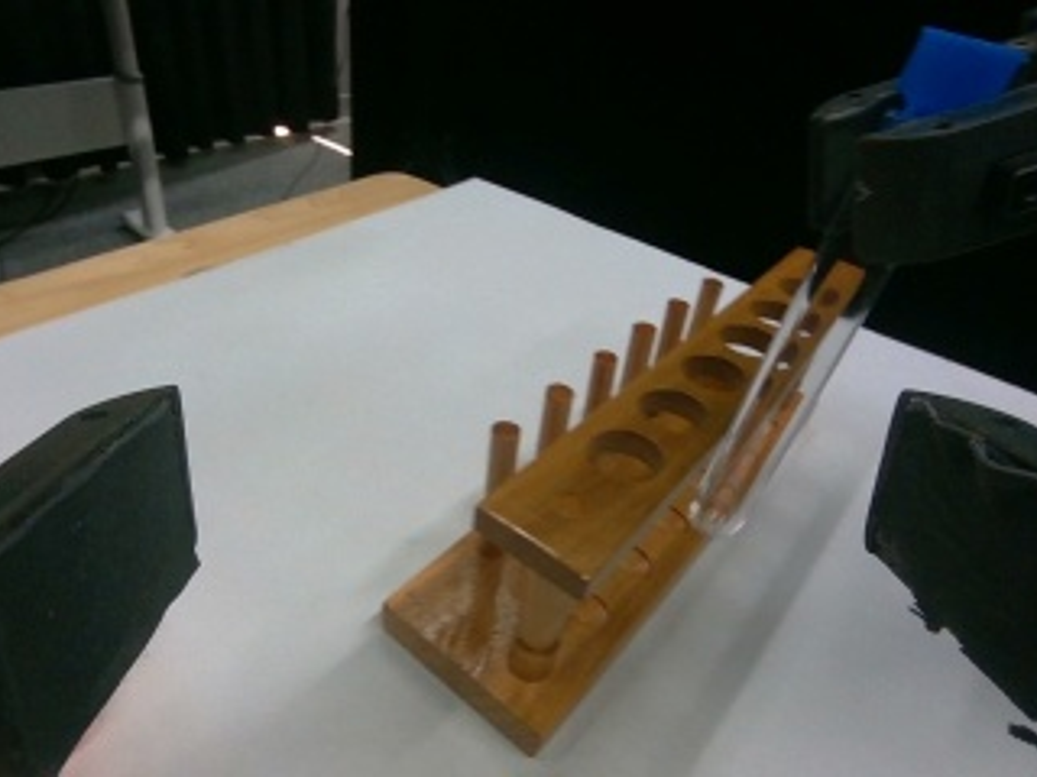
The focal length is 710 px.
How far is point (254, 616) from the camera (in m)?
0.246
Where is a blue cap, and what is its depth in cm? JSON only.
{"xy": [960, 69], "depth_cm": 11.5}
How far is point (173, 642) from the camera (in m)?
0.236
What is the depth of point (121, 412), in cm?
7.7
